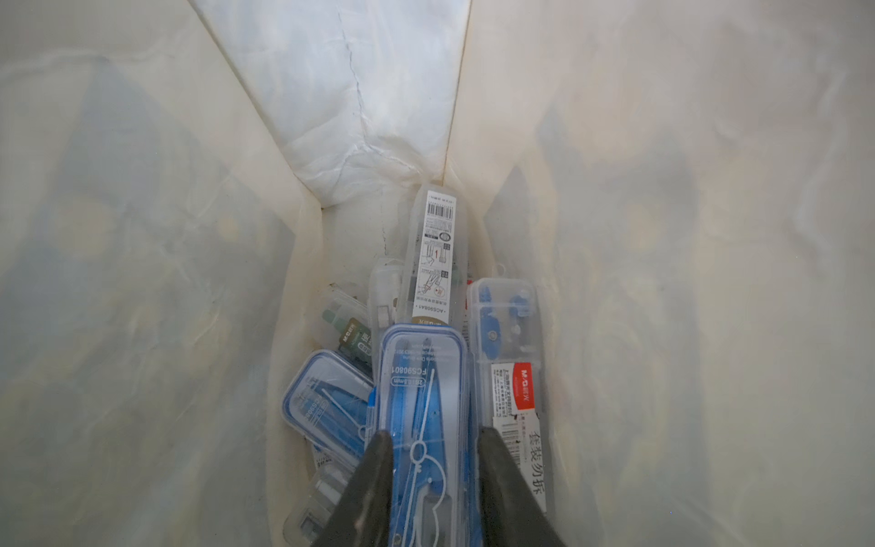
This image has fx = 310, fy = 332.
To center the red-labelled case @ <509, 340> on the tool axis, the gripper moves 4.7 cm right and 3.2 cm down.
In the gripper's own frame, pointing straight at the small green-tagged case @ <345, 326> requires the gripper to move down.
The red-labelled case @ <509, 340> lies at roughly 18.9 cm from the camera.
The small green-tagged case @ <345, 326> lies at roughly 23.5 cm from the camera.
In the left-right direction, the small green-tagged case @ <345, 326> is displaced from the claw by 6.8 cm left.
